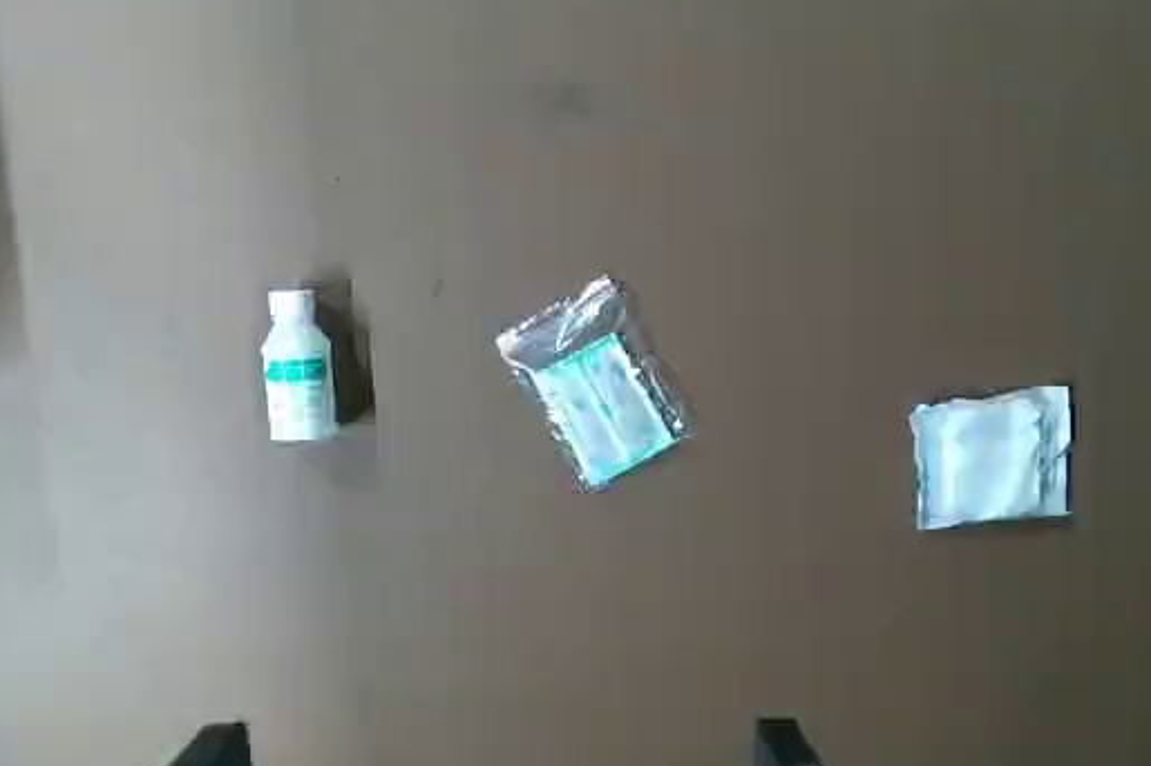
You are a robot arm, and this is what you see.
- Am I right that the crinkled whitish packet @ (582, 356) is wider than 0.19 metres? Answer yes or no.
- no
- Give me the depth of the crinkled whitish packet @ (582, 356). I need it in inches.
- 24 inches
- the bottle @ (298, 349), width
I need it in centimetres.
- 4 centimetres
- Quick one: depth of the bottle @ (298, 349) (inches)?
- 22 inches
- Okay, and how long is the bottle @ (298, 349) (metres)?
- 0.10 metres
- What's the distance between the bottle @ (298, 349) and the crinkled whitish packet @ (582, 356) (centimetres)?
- 19 centimetres
